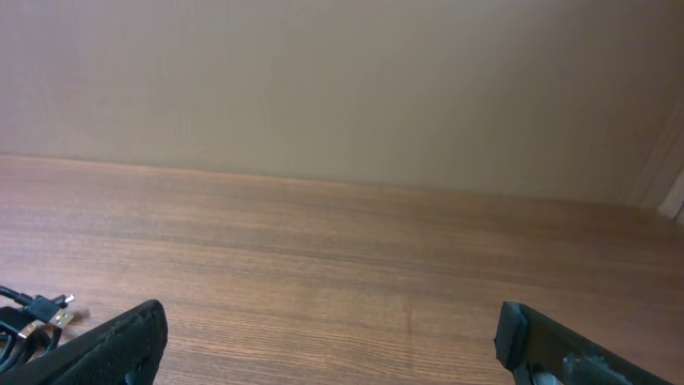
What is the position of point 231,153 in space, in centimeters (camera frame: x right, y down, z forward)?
(-19.7, -7.0, 63.8)

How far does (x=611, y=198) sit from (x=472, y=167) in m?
0.262

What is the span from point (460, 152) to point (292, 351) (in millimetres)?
446

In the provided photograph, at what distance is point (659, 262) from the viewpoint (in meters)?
0.463

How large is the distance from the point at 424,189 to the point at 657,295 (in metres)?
0.339

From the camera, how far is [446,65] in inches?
21.48

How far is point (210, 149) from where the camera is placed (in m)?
0.637

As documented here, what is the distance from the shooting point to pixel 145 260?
40.5cm

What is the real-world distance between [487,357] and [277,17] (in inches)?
20.71

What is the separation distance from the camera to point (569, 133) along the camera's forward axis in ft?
1.892

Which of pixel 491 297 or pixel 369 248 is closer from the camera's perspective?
pixel 491 297

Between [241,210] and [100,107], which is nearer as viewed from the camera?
[241,210]

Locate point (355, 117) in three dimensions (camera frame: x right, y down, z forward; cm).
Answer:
(2.9, -12.7, 59.2)

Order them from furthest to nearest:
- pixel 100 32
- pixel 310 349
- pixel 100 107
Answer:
pixel 100 107 → pixel 100 32 → pixel 310 349

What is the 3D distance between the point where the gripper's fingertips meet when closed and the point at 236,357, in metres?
0.244

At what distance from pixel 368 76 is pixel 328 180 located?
197 mm

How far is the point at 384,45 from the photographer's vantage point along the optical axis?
0.539m

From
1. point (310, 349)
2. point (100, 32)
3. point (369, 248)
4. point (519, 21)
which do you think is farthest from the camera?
point (100, 32)

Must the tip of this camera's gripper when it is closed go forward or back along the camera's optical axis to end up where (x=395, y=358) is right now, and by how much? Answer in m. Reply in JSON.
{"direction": "forward", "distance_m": 0.209}

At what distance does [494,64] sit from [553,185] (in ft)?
0.818

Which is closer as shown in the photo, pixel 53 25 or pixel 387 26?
pixel 387 26

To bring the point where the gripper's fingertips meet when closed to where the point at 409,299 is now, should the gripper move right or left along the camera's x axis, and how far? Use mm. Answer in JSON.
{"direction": "right", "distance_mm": 77}

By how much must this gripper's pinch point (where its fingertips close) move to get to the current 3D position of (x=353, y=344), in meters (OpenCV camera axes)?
(0.014, 0.104, 0.219)

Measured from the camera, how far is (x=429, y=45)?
53.4cm

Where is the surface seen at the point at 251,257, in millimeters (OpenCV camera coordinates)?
(-105, 80, 421)

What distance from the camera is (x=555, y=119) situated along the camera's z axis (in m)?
0.569

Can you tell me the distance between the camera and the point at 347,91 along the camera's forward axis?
1.884 feet
